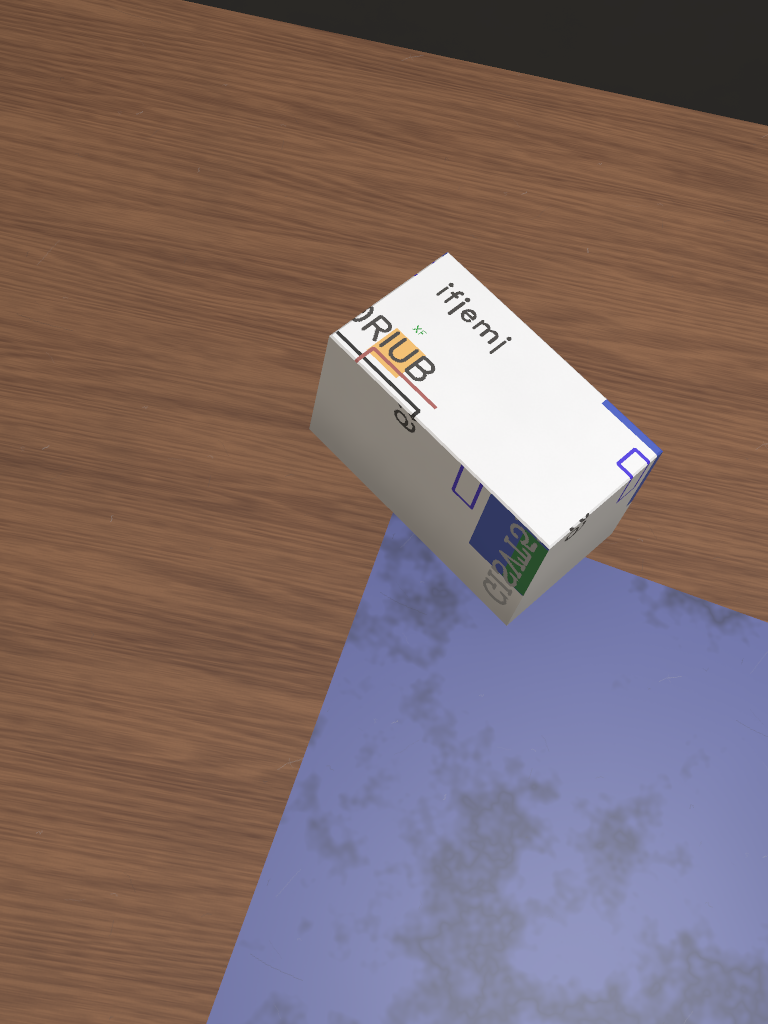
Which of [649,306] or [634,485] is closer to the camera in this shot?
[634,485]

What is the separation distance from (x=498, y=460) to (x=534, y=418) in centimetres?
2.5

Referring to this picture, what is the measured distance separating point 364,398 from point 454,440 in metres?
0.046

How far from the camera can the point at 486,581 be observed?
630 millimetres

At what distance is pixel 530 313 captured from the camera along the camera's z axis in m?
0.719

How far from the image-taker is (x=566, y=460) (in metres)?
0.596

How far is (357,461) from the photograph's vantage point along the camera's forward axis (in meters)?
0.653

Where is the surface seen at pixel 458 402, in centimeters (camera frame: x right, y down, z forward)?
(2.9, -4.3, 60.0)

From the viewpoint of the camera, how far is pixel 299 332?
0.694m

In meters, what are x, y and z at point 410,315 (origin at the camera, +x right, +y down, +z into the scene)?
(0.011, -0.079, 0.616)

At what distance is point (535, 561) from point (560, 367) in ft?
0.269

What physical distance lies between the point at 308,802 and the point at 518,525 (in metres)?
0.134

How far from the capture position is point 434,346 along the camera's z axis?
61.1cm

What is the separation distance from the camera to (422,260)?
0.723 meters

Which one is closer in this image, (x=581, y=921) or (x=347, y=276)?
(x=581, y=921)

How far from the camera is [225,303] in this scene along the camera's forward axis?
695 mm

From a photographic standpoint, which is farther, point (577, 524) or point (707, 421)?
point (707, 421)
